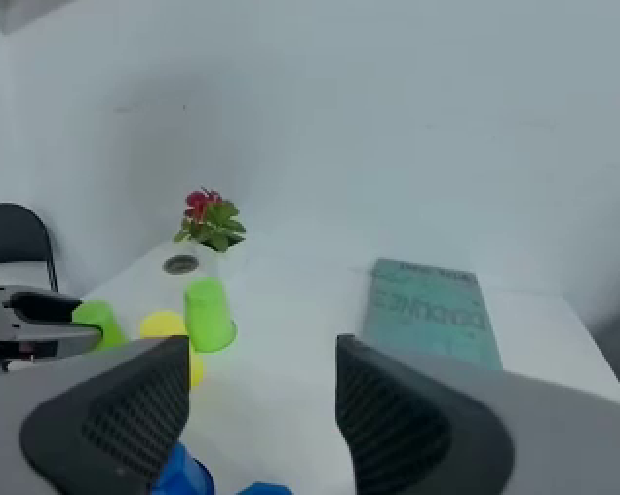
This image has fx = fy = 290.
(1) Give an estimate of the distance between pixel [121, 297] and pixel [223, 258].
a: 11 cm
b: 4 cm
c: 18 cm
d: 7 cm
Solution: c: 18 cm
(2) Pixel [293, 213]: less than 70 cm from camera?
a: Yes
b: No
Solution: a: Yes
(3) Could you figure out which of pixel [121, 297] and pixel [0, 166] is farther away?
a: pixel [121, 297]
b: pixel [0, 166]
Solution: b: pixel [0, 166]
